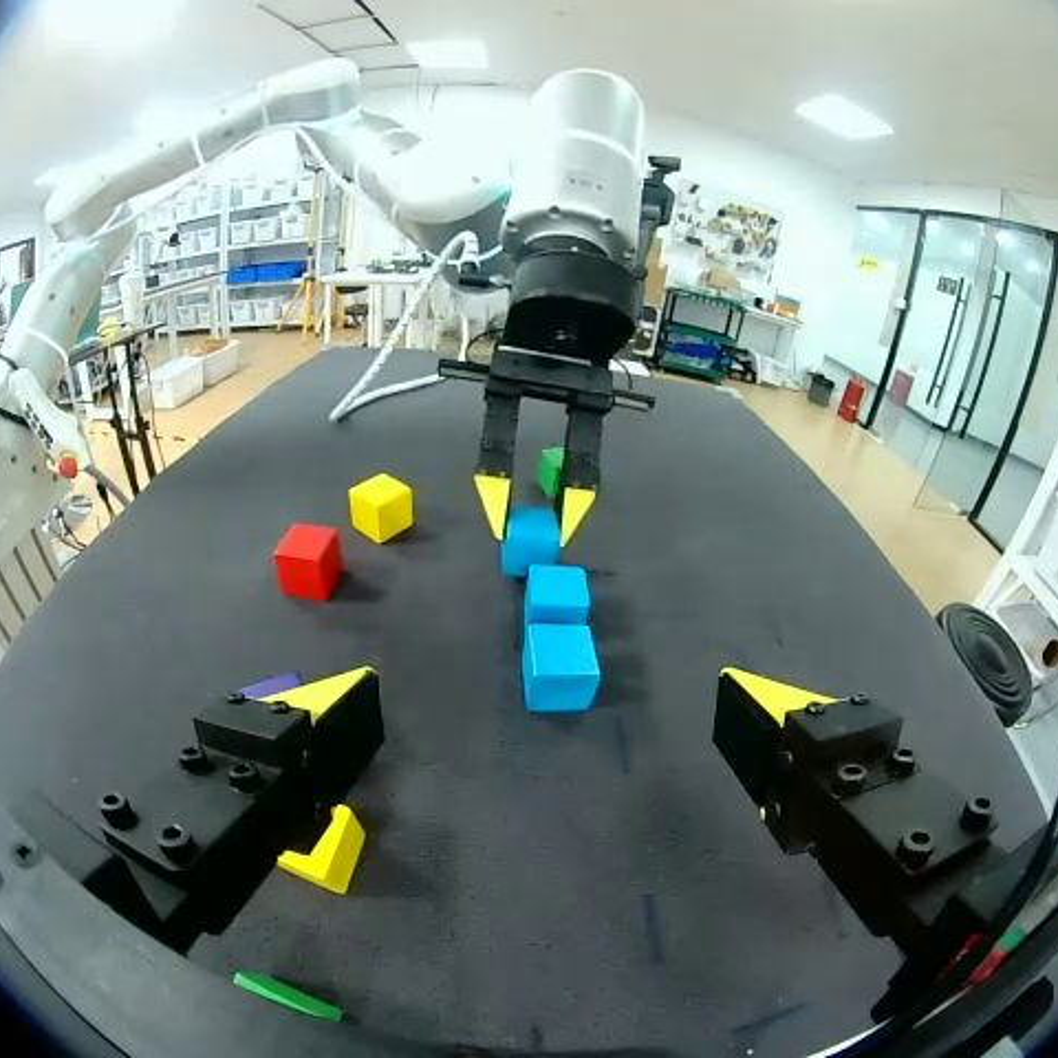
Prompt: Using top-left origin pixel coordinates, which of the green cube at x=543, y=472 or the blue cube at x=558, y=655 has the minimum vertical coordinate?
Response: The green cube.

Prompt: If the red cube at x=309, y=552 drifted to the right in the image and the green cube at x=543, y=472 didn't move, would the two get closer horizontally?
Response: Yes.

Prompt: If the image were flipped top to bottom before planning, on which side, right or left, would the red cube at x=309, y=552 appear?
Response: Left.

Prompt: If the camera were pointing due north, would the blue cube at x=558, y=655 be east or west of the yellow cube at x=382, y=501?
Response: East.

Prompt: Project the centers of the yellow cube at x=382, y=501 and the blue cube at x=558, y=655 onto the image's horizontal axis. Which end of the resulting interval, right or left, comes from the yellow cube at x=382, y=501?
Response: Left.

